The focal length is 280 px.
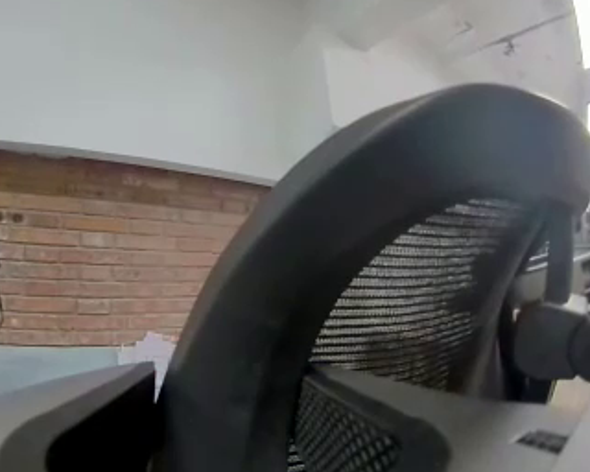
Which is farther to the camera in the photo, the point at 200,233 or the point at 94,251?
the point at 200,233

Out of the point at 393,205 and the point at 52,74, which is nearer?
the point at 393,205

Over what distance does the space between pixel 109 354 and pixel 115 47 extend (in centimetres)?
100.0

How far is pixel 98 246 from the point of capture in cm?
69.8

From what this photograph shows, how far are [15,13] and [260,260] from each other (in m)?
1.157

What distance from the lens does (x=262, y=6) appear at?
43.51 inches

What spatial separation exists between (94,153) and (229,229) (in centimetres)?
53.8

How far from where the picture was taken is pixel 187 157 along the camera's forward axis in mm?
840

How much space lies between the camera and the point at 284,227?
0.249 ft

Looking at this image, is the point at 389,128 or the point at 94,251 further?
the point at 94,251

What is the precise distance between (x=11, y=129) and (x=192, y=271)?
2.415ft

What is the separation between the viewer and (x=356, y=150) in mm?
76

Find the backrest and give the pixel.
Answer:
(345,358)

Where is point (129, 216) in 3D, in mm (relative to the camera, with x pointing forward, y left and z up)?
(766, 512, 63)

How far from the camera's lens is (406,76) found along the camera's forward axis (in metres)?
1.653

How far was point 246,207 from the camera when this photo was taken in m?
1.061

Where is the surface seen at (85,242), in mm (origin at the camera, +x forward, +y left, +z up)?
(671, 616, -21)

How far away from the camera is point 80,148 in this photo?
612 millimetres
